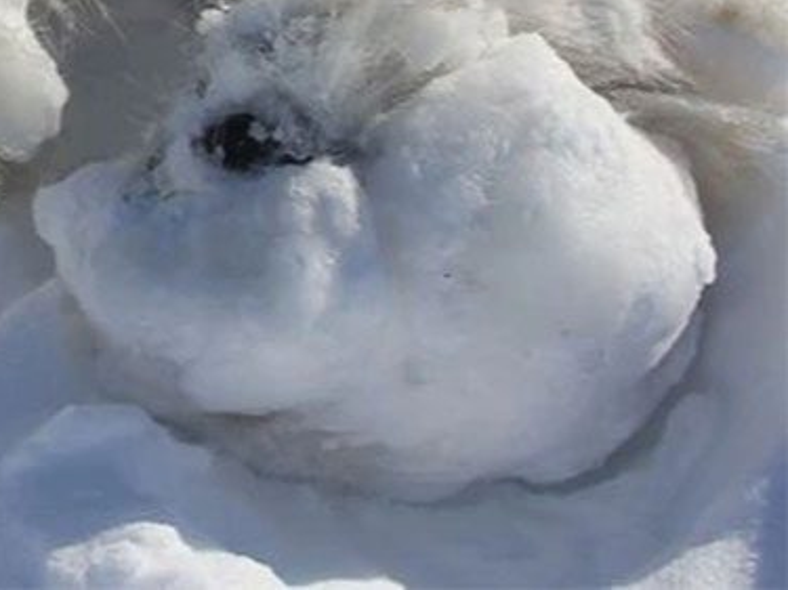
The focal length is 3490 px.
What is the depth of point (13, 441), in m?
0.563
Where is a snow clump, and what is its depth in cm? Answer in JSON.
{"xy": [402, 280], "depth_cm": 55.4}
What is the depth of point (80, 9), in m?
0.622
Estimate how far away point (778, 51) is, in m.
0.585
